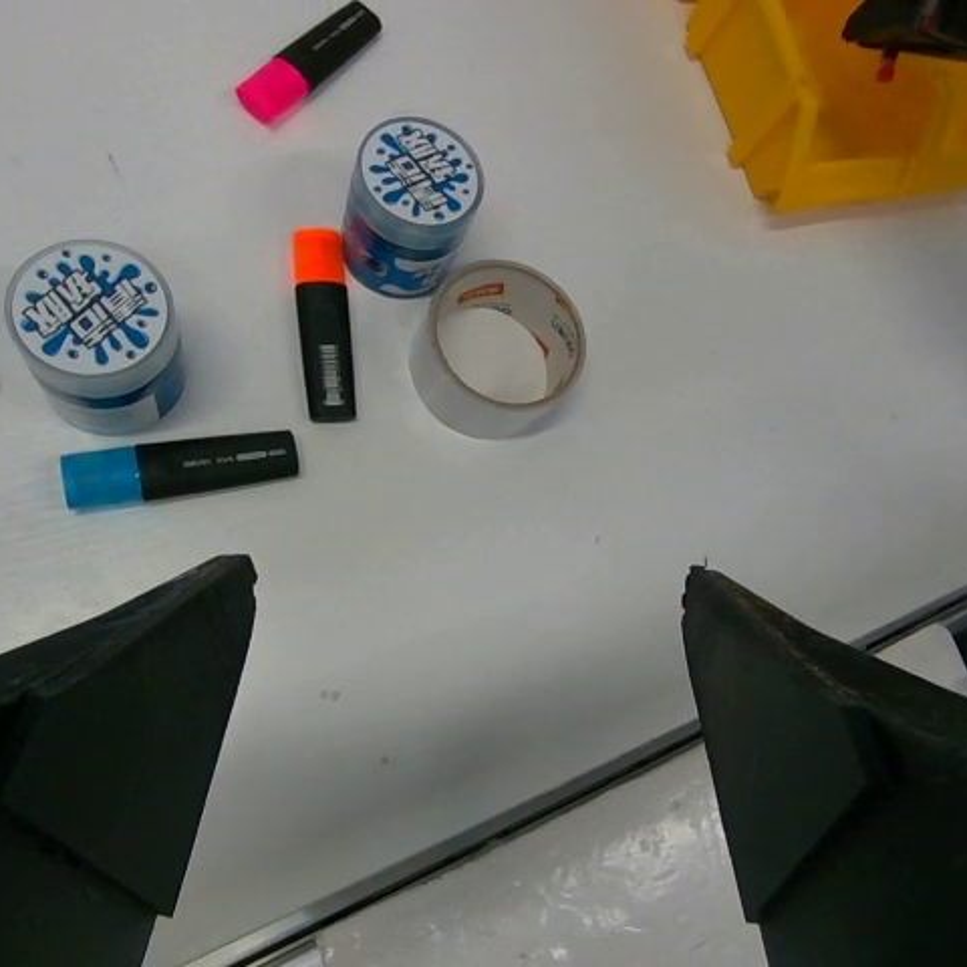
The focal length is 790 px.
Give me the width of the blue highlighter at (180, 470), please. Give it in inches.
1.0 in
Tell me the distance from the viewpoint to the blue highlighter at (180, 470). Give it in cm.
36.7 cm
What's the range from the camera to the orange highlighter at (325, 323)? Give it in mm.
408 mm
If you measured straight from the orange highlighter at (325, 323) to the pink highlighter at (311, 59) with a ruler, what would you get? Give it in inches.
6.4 in
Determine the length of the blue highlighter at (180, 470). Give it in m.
0.104 m
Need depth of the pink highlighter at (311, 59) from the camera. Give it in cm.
44.5 cm
